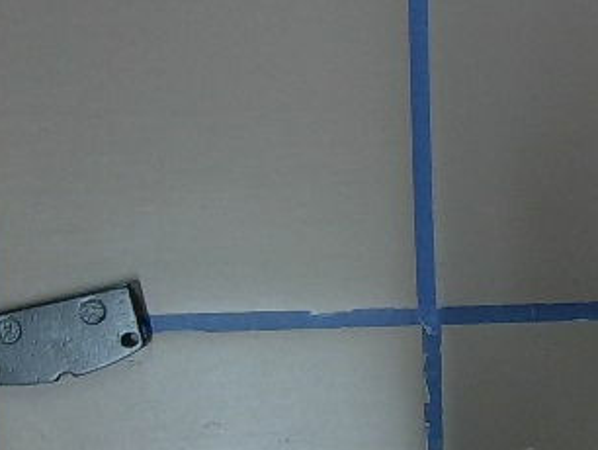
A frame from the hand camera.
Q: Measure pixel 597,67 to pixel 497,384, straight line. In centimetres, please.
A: ~17.6 cm
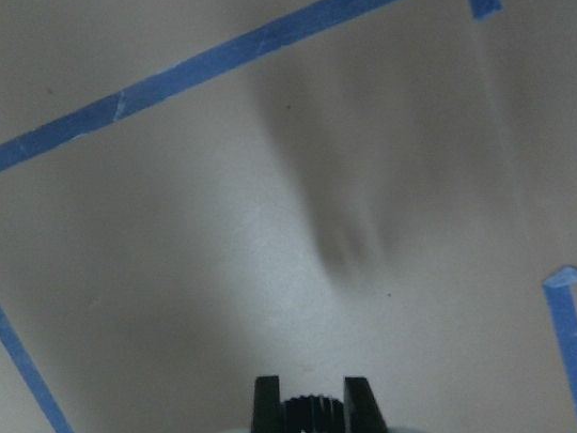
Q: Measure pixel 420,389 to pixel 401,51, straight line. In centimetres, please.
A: ~14.4 cm
